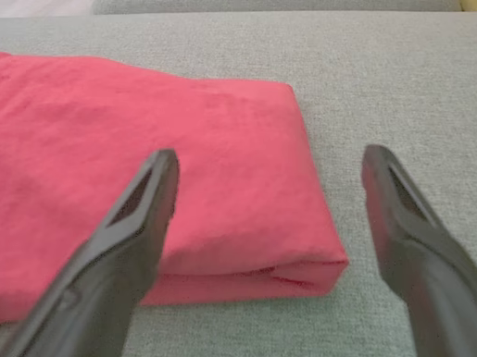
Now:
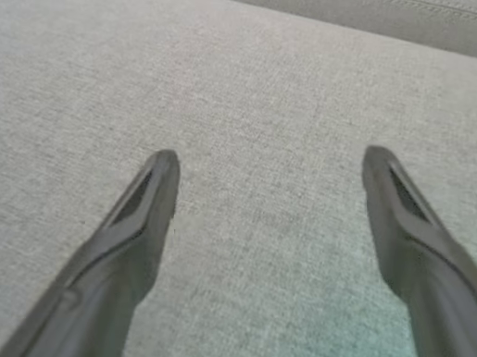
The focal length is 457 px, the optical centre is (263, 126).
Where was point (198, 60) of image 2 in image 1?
[117, 36]
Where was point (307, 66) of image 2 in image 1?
[179, 26]
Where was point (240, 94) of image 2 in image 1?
[146, 43]
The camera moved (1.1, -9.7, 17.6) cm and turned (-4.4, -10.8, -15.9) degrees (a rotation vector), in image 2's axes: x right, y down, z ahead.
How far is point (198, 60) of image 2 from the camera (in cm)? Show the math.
Match in image 1: (117, 36)
Lens distortion: small
Without the rotation = (117, 36) rotated by (4.4, 10.8, 15.9) degrees = (239, -21)
Disparity in y = -21 - 60 = -81 px
Pixels from centre = -21 - 126 = -147 px
Depth = (focal length * move down - pixels from centre * move ahead) / disparity = (457 * (-9.7) - (-147) * 17.6) / (-81) = (-4432.9 - (-2587.2)) / (-81) = -1845.7 / (-81) = 22.8 cm
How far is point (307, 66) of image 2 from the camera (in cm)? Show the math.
Match in image 1: (179, 26)
Lens distortion: small
Without the rotation = (179, 26) rotated by (4.4, 10.8, 15.9) degrees = (300, -17)
Disparity in y = -17 - 66 = -83 px
Pixels from centre = -17 - 126 = -143 px
Depth = (focal length * move down - pixels from centre * move ahead) / disparity = (457 * (-9.7) - (-143) * 17.6) / (-83) = (-4432.9 - (-2516.8)) / (-83) = -1916.1 / (-83) = 23.1 cm
